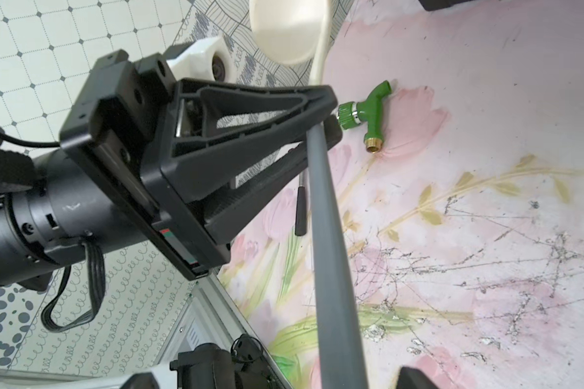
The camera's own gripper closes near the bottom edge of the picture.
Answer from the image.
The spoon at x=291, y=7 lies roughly 0.219m from the fingertips.
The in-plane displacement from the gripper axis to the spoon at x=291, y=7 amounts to 0.011m right and 0.097m up.
